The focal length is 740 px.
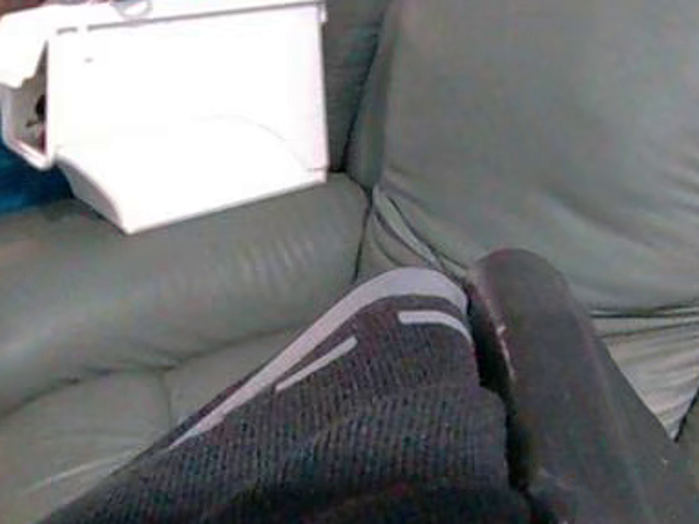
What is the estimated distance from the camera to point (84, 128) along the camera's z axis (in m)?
0.895

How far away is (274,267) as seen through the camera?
97.1cm

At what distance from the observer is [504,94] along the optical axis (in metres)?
0.746

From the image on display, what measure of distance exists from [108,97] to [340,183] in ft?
1.096

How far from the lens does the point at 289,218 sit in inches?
39.41

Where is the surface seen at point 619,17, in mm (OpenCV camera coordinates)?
(251, -227, 654)

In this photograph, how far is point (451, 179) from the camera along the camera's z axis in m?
0.816

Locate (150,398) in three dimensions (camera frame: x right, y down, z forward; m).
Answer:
(-0.229, 0.158, 0.873)

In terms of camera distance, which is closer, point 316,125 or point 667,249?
point 667,249

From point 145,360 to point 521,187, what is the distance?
49.8 cm

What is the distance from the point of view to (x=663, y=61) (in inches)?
24.80

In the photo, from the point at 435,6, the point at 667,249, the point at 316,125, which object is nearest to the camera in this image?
the point at 667,249

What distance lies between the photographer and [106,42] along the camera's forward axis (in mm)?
877

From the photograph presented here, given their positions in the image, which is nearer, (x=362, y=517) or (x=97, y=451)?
(x=362, y=517)

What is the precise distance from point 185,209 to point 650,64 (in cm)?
60.4

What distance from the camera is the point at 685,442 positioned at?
25.87 inches

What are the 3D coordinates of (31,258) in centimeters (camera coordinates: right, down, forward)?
(-38.8, -0.5, 92.7)

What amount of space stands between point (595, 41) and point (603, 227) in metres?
0.176

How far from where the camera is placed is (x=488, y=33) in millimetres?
768

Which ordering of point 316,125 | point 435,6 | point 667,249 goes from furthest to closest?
1. point 316,125
2. point 435,6
3. point 667,249

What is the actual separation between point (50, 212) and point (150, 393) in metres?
0.339

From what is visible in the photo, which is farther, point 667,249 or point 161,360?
point 161,360

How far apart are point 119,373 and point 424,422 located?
34.92 inches
